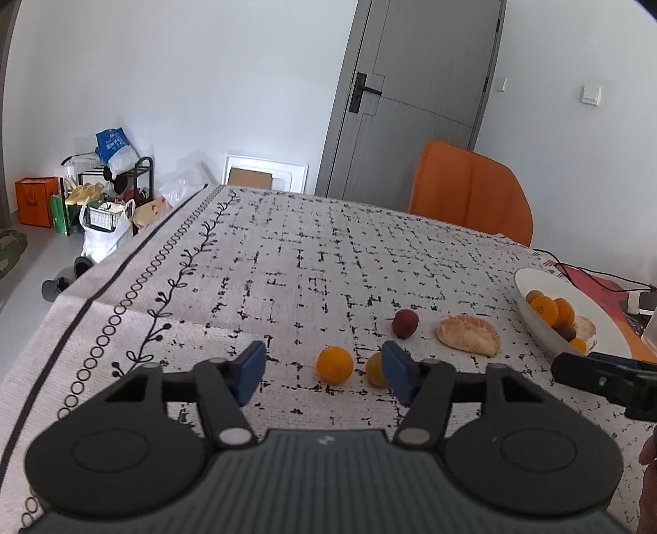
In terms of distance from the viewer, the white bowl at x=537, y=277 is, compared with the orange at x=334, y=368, farther.
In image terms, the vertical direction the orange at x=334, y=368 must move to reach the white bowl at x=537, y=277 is up.
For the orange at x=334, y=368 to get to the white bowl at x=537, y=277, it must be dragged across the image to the right.
